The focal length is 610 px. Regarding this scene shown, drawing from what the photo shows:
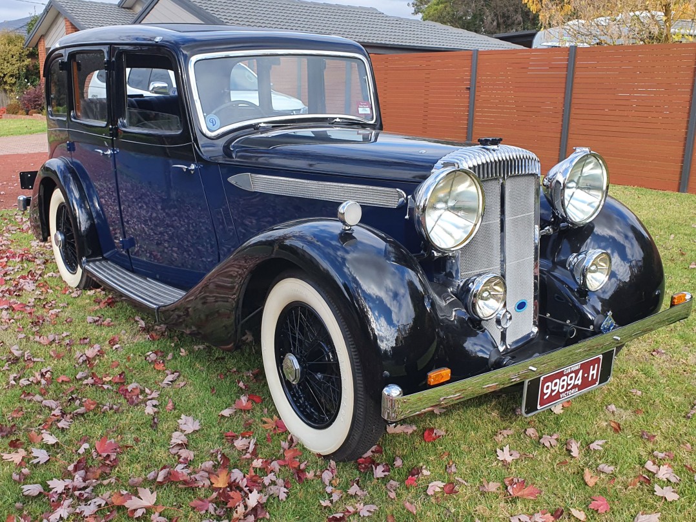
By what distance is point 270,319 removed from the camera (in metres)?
2.82

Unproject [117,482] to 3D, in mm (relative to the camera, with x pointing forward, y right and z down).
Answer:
(2537, -965, 927)

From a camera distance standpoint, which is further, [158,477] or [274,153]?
[274,153]

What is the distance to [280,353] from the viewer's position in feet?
9.42

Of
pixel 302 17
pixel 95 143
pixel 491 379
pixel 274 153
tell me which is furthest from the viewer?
pixel 302 17

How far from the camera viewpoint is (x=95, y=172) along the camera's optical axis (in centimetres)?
437

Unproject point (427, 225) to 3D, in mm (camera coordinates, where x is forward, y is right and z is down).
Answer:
(2469, 323, -144)

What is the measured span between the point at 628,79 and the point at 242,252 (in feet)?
27.6

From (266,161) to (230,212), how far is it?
0.43m

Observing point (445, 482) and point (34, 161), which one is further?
point (34, 161)

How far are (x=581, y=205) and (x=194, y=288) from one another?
2049 millimetres

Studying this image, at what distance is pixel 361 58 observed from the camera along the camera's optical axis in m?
4.17

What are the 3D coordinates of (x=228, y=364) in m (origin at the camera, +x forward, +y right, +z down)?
(3.58, -0.71, 0.61)

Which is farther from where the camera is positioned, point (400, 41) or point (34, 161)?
point (400, 41)

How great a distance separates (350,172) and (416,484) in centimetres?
143

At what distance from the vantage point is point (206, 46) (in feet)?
11.3

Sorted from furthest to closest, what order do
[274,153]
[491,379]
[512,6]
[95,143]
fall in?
[512,6]
[95,143]
[274,153]
[491,379]

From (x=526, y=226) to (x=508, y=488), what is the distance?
1.16m

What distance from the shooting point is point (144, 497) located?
240cm

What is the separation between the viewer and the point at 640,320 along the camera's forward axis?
275cm

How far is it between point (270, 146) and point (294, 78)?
72 cm

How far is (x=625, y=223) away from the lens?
3.19 m

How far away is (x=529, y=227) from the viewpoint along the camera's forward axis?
112 inches
